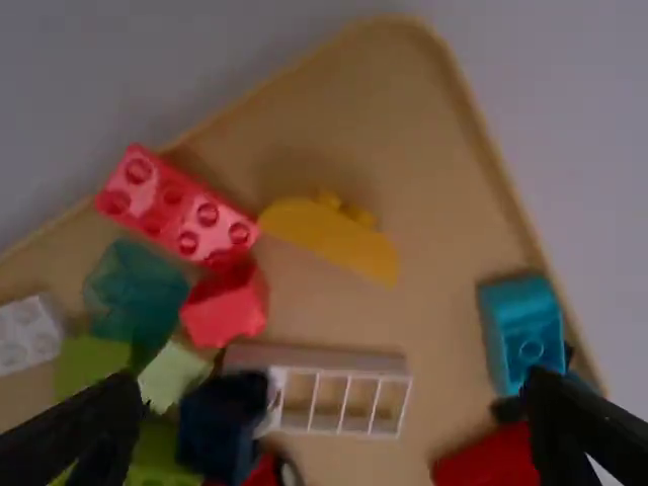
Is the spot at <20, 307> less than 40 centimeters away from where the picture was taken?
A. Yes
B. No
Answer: A. Yes
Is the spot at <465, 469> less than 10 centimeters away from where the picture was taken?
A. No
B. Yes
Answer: A. No
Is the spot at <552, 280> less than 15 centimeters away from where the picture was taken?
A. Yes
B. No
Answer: B. No
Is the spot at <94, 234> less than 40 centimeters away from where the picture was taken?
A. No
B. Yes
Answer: B. Yes
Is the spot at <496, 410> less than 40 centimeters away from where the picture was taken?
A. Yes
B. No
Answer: A. Yes
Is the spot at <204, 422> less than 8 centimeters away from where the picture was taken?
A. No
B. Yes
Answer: A. No
